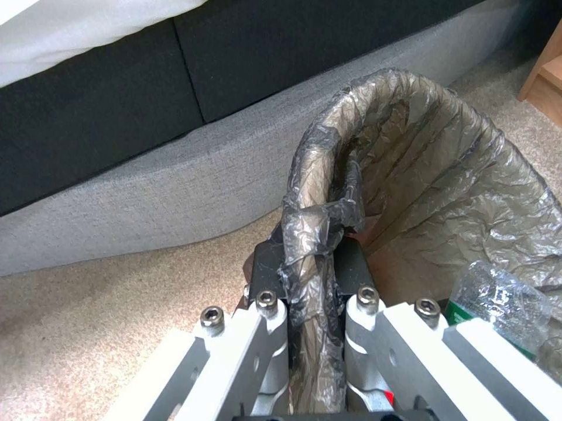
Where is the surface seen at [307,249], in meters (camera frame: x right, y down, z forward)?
(0.010, 0.010, 0.105)

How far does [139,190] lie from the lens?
0.402 metres

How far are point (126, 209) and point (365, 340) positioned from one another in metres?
0.413

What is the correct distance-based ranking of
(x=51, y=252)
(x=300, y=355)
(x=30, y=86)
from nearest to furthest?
1. (x=300, y=355)
2. (x=30, y=86)
3. (x=51, y=252)

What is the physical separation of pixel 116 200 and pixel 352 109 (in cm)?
37.9

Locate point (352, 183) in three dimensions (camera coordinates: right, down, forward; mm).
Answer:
(33, -10, 131)

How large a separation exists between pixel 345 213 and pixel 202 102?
31.0 cm

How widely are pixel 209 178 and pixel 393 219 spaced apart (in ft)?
0.963

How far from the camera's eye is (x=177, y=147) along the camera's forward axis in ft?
1.299

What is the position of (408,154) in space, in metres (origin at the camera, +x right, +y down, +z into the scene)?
(0.077, -0.027, 0.172)

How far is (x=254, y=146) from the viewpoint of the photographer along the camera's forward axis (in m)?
0.420

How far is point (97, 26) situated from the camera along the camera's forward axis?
0.861 ft

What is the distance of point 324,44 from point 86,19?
0.916 feet

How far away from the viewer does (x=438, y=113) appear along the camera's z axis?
15.8 centimetres

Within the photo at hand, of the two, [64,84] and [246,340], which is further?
[64,84]

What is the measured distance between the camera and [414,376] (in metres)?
0.073

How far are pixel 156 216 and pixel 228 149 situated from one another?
14.4cm

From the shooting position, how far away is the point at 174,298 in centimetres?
46.3

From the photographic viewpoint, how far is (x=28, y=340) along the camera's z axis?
47.6 centimetres

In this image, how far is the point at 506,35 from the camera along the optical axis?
63.0cm

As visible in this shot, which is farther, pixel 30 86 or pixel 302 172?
pixel 30 86

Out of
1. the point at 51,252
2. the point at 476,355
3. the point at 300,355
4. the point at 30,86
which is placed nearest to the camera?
the point at 476,355
